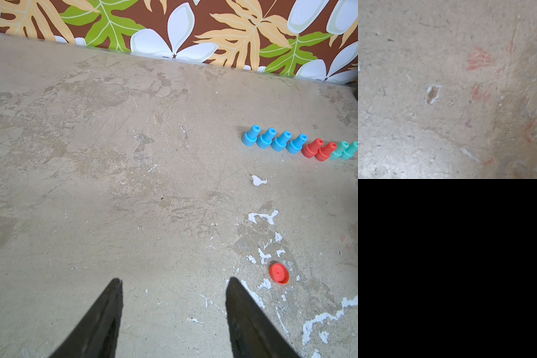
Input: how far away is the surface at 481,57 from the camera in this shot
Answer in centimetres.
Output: 10.5
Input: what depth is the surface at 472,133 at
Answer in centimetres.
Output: 10.6
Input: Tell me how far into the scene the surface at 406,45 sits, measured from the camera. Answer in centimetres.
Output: 11.4
